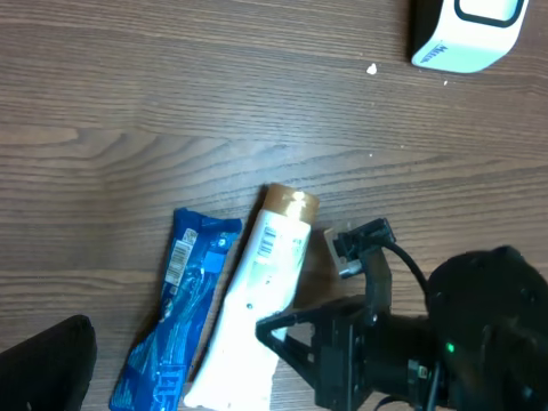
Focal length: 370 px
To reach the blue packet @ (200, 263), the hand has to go left.
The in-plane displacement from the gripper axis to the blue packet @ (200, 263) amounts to 0.072m left and 0.110m down.
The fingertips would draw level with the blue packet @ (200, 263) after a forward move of 0.192m.
